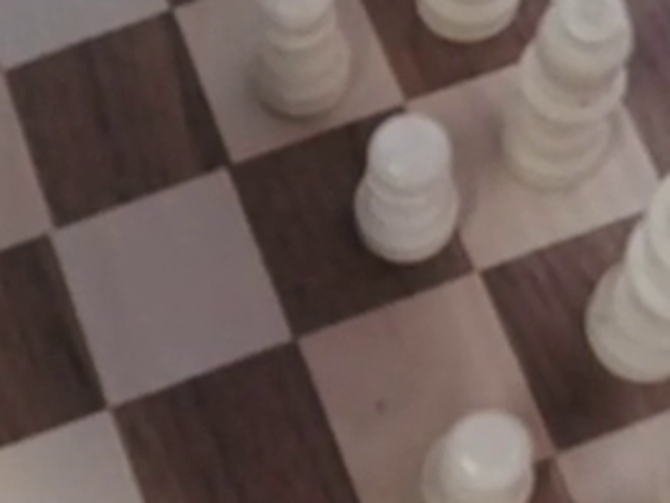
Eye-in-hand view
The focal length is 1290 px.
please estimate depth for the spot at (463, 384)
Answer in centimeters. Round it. 19cm
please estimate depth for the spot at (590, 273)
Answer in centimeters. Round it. 20cm
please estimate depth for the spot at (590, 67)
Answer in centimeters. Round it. 17cm
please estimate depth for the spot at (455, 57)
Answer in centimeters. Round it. 21cm
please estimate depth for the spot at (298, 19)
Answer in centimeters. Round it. 18cm
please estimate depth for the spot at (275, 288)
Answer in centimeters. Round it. 20cm
